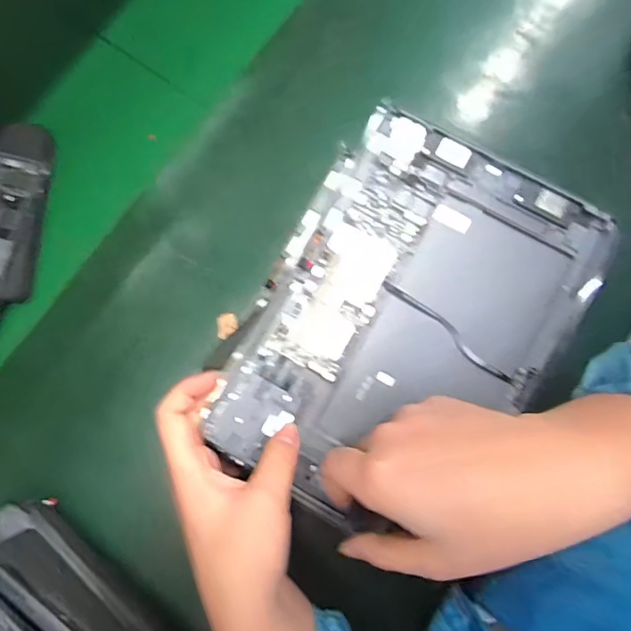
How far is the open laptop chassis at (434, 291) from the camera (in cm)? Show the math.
Edges: (514, 165), (302, 506)
Physical size ~ 25.8 cm
Size in pixels = sqrt((514 - 302)**2 + (506 - 165)**2) = 402 px
Focal length ~ 500 px
Distance from the camera = focal length * physical size / size in pixels = 500 * 25.8 / 402 = 32.1 cm
